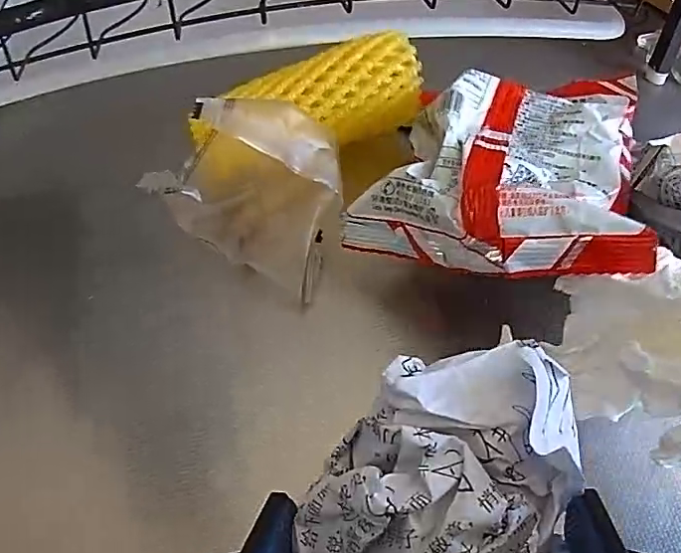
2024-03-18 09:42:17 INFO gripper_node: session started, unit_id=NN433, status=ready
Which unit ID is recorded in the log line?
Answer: The recorded unit ID is NN433.
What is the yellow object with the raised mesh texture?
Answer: A foam net sleeve
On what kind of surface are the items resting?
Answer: The items are resting on a smooth grey surface.
Work out which of the crumpled printed paper at [444, 506] and the spot at [57, 407] is closer to the camera.
Answer: crumpled printed paper
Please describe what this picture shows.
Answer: A gripper is positioned around a crumpled sheet of printed paper, with a red and white wrapper, a clear plastic packet, yellow foam netting and pale crumpled tissue-like material nearby.
